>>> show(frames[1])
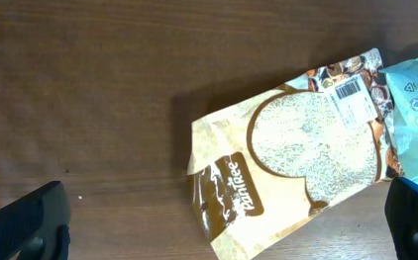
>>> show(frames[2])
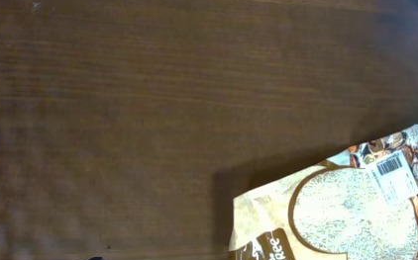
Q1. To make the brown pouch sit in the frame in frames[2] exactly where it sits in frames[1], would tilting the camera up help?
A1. no

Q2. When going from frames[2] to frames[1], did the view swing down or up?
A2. down

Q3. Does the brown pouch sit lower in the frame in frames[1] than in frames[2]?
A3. no

